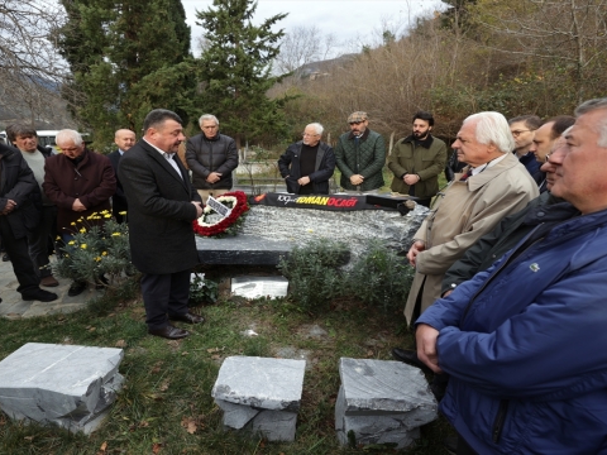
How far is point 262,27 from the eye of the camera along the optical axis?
14447 millimetres

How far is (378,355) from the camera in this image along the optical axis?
3.25m

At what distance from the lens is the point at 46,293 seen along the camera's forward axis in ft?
14.4

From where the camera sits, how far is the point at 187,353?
10.4 feet

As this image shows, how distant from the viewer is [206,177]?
5.80 m

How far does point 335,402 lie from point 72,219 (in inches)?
149

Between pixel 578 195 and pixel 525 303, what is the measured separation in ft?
1.25

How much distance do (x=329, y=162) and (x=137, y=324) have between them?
3556 millimetres

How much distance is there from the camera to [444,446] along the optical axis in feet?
7.68

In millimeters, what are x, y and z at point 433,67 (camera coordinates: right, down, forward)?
(4195, -5198, 12789)

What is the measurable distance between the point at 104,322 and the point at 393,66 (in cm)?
1271

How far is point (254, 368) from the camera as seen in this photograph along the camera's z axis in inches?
94.8

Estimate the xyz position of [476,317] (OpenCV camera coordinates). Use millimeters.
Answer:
(653, 343, 1499)

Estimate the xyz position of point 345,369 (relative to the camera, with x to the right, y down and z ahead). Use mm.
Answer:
(254, 863, 2375)

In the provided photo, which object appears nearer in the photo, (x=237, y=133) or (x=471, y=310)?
(x=471, y=310)

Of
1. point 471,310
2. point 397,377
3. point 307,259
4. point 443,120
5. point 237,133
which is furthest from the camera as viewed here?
point 237,133

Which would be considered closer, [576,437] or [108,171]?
[576,437]

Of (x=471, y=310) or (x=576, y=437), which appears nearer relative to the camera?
(x=576, y=437)

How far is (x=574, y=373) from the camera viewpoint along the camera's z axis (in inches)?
43.6

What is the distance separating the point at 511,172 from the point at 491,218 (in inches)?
12.3

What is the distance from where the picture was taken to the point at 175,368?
9.69 ft

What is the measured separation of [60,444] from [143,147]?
2036 millimetres

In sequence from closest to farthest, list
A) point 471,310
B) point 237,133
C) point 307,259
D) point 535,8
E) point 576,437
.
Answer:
1. point 576,437
2. point 471,310
3. point 307,259
4. point 535,8
5. point 237,133
